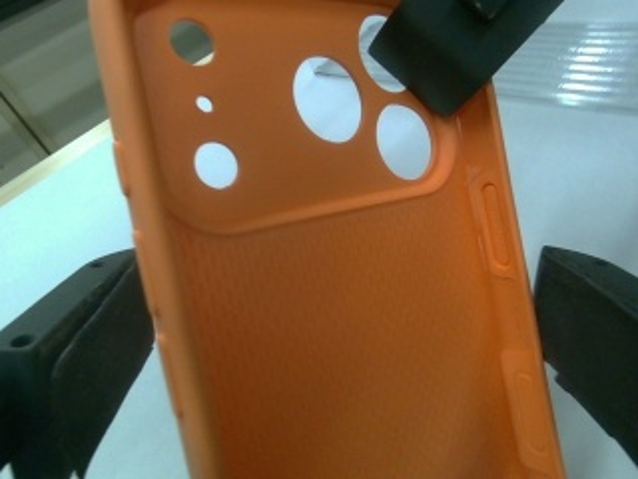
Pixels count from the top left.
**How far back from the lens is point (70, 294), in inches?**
around 2.8 inches

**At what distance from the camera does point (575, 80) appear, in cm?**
around 25.2 centimeters

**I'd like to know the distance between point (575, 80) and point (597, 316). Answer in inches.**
around 8.9 inches

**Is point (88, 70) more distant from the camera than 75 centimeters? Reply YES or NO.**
YES

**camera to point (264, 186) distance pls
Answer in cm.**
around 7.2 centimeters

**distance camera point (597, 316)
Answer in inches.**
around 3.0 inches

